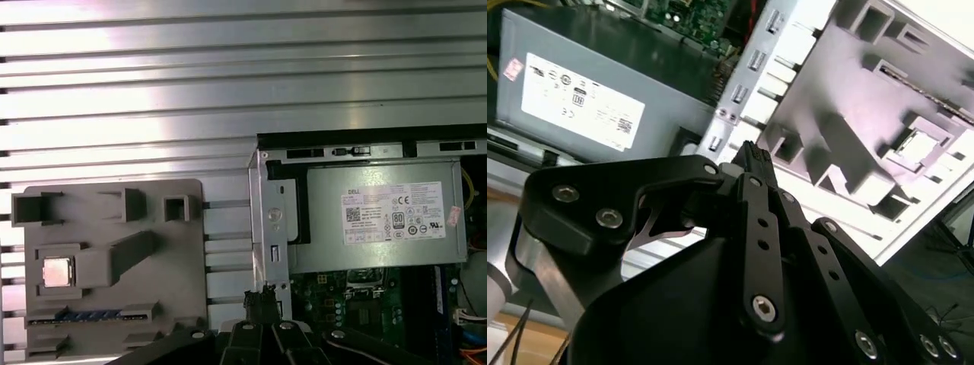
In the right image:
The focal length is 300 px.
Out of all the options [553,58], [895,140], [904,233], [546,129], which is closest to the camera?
[553,58]

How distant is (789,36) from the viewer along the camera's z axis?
0.32m

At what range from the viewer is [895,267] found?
1589 millimetres

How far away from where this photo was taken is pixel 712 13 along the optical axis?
0.981 feet

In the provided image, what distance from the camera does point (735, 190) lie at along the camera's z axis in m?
0.12

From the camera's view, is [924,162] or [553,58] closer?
[553,58]

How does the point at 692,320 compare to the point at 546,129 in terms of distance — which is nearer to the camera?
the point at 692,320

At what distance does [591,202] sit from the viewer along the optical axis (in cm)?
7.7

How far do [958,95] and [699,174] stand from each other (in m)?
0.37

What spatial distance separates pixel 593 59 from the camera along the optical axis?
0.626ft

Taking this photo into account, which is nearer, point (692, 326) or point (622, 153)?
point (692, 326)

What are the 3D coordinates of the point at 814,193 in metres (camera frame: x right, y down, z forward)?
(0.120, 0.017, 0.427)

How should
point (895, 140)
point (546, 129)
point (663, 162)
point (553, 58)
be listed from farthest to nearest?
point (895, 140) → point (546, 129) → point (553, 58) → point (663, 162)

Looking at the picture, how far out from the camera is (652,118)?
21.0cm

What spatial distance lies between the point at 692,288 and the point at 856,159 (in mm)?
243

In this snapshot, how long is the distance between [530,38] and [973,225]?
4.698 ft

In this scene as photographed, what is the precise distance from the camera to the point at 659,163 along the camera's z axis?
0.344ft

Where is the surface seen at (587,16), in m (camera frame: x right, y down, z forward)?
(-0.115, -0.132, 0.240)

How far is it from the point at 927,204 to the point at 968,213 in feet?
3.70

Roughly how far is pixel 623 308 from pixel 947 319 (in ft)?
7.74

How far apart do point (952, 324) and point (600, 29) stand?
239.3cm

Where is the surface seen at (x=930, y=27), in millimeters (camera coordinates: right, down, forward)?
(206, -159, 306)

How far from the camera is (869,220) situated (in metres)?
0.45
